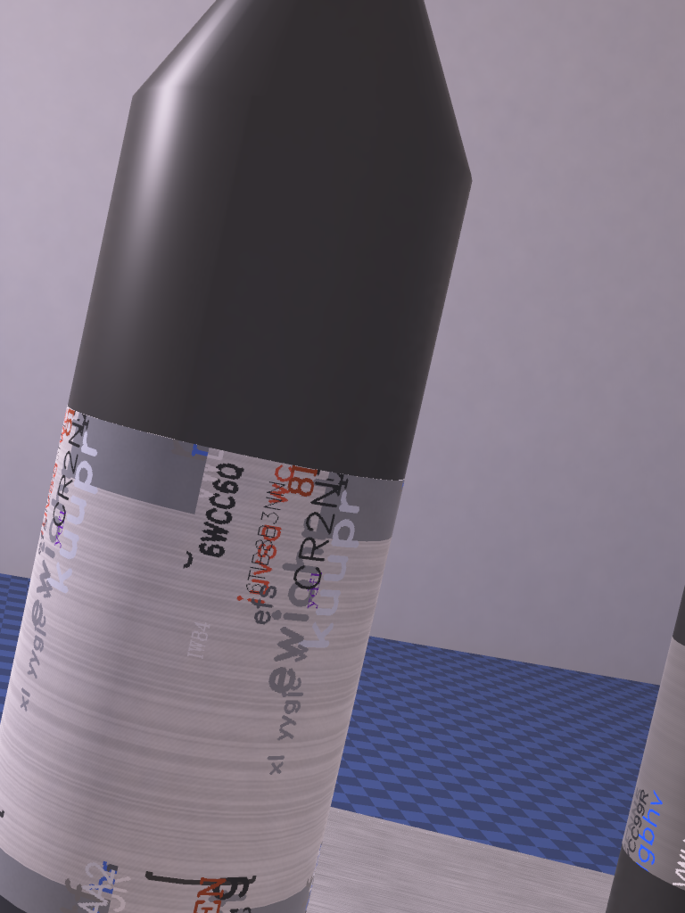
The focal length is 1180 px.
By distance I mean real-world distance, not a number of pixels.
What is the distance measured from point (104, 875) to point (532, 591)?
277.1 cm

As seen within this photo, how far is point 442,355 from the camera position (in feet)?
9.360

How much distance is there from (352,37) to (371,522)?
4.40 inches

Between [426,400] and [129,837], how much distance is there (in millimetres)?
2611

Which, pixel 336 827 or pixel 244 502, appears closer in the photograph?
pixel 244 502

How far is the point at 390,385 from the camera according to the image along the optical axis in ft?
0.909

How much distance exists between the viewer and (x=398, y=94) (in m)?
0.268

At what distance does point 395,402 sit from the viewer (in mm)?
280

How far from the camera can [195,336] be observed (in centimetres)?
26.1

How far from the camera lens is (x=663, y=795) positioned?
392 mm

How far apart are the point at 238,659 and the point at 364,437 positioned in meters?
0.058

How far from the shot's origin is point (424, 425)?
9.388 feet

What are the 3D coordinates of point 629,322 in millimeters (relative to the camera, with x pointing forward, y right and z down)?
(2957, 718, -336)

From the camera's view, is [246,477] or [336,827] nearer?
[246,477]

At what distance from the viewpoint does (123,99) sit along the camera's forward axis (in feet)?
8.588

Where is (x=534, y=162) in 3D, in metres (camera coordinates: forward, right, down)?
(2.854, 0.465, -0.710)

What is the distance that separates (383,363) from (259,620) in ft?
0.215

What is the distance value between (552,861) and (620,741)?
6.580 ft

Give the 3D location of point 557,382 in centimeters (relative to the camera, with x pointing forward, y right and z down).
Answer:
(292.9, 53.2, -18.3)

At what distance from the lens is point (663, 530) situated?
3041 millimetres
